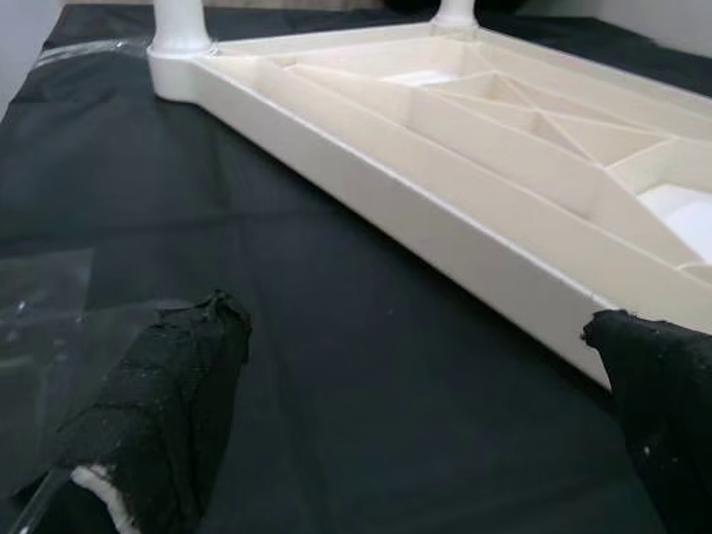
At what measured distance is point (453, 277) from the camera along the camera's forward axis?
0.275 metres

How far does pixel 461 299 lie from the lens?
0.895 feet

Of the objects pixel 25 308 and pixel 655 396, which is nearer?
pixel 655 396

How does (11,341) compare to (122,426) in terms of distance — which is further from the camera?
(11,341)

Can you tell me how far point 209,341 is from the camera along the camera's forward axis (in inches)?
3.27

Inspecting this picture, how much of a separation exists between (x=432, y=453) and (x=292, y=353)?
7.3 cm

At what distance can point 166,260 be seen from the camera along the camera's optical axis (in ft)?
0.949

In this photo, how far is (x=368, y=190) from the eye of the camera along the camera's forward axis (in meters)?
0.310

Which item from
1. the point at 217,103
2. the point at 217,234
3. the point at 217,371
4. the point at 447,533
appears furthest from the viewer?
the point at 217,103

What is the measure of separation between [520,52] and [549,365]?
17.53 inches

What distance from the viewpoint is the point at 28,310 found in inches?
10.00

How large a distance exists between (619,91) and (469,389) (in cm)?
39.0

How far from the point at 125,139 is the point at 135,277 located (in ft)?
0.541

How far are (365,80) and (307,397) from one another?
11.76 inches

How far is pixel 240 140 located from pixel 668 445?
0.377 m

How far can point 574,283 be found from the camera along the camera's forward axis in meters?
0.220

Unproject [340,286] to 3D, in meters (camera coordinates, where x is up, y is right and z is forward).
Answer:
(-0.010, -0.007, 0.279)

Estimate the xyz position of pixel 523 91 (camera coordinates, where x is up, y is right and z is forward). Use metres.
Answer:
(0.157, 0.150, 0.487)

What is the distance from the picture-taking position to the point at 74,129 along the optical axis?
1.335ft

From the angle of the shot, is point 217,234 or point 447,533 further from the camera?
point 217,234

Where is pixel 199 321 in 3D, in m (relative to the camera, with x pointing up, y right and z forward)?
(-0.008, -0.024, 0.087)

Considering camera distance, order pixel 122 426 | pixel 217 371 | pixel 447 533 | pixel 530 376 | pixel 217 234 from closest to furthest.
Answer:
pixel 122 426 < pixel 217 371 < pixel 447 533 < pixel 530 376 < pixel 217 234

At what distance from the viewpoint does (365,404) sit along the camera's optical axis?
21.9 cm
